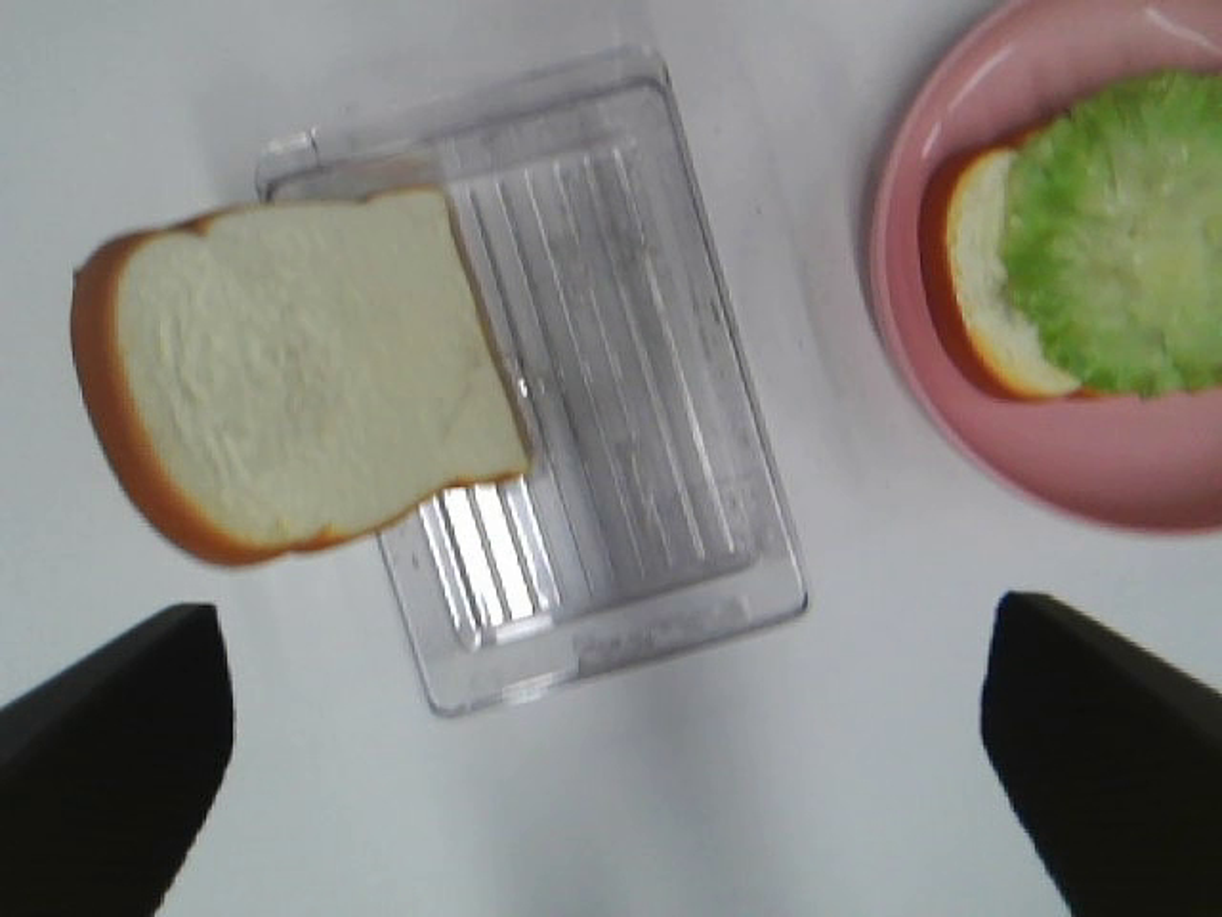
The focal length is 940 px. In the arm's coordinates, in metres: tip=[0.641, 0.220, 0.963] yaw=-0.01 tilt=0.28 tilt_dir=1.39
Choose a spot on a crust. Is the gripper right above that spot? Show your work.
Crust: at (159, 497)
Going straight down, the gripper lands at: (565, 448)
Gap right in the image ≈ -0.101 m
Gap up in the image ≈ 0.002 m
Image right, in the arm's axes = (cos(yaw), sin(yaw)) = (cos(-0.01), sin(-0.01)) = (1.000, -0.010)
Image up, in the arm's axes = (-sin(yaw), cos(yaw)) = (0.010, 1.000)
Move = gap right × image right + gap up × image up = -0.101 × (1.000, -0.010) + 0.002 × (0.010, 1.000) = (-0.101, 0.003) m
New position = tip + move = (0.641, 0.220) + (-0.101, 0.003) = (0.540, 0.223) m
Length of the move = √((-0.101)² + 0.003²) = 0.101 m
Lined up (within 0.02 m)? 0.101 ≥ 0.02, so no
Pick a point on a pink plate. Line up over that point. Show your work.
Pink plate: at (1135, 463)
Going straight down, the gripper lands at: (565, 448)
Gap right in the image ≈ 0.212 m
Gap up in the image ≈ -0.002 m
Image right, in the arm's axes = (cos(yaw), sin(yaw)) = (cos(-0.01), sin(-0.01)) = (1.000, -0.010)
Image up, in the arm's axes = (-sin(yaw), cos(yaw)) = (0.010, 1.000)
Move = gap right × image right + gap up × image up = 0.212 × (1.000, -0.010) + (-0.002) × (0.010, 1.000) = (0.212, -0.004) m
New position = tip + move = (0.641, 0.220) + (0.212, -0.004) = (0.853, 0.216) m
Length of the move = √(0.212² + (-0.004)²) = 0.212 m
Lined up already (within 0.02 m)? 0.212 ≥ 0.02, so no
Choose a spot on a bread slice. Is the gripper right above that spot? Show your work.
Bread slice: at (287, 367)
Going straight down, the gripper lands at: (565, 448)
Gap right in the image ≈ -0.078 m
Gap up in the image ≈ 0.032 m
Image right, in the arm's axes = (cos(yaw), sin(yaw)) = (cos(-0.01), sin(-0.01)) = (1.000, -0.010)
Image up, in the arm's axes = (-sin(yaw), cos(yaw)) = (0.010, 1.000)
Move = gap right × image right + gap up × image up = -0.078 × (1.000, -0.010) + 0.032 × (0.010, 1.000) = (-0.078, 0.033) m
New position = tip + move = (0.641, 0.220) + (-0.078, 0.033) = (0.563, 0.253) m
Length of the move = √((-0.078)² + 0.033²) = 0.085 m
Lined up (within 0.02 m)? 0.085 ≥ 0.02, so no
